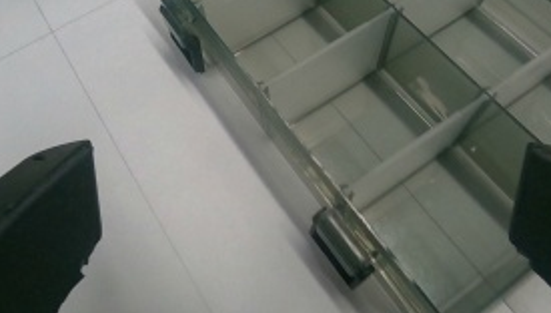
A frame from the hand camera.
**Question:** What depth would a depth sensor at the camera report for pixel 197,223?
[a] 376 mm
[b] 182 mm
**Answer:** b

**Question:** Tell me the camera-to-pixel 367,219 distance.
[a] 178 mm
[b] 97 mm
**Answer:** a

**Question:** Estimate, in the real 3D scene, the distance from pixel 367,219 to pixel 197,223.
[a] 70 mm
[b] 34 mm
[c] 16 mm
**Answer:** a

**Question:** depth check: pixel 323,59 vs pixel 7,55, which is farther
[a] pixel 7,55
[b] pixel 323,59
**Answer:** a

